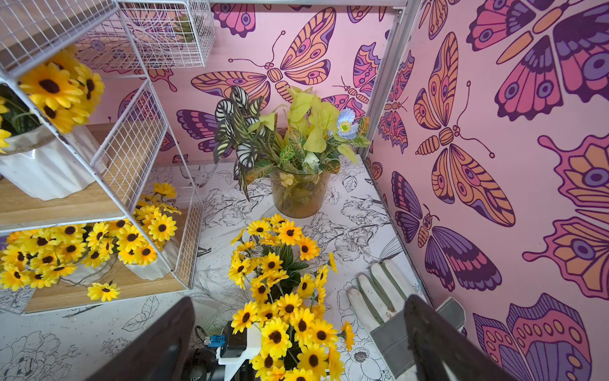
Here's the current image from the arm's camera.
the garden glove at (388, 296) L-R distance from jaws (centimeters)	18.3 right
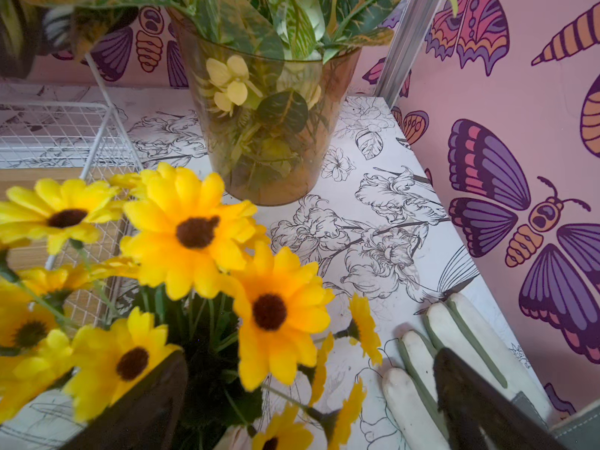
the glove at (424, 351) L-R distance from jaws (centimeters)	10.3 right
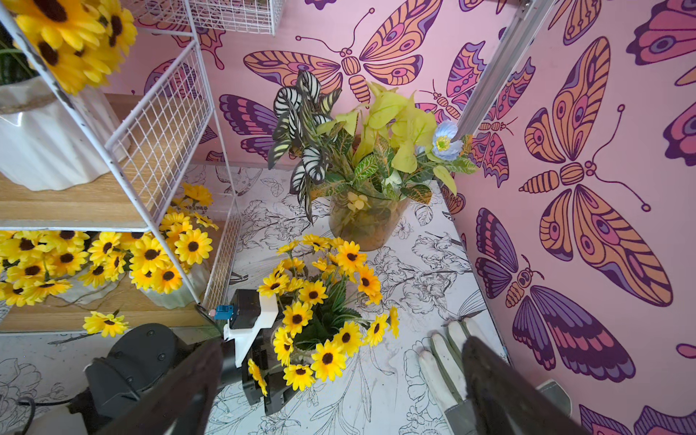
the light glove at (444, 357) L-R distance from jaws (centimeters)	16.7 right
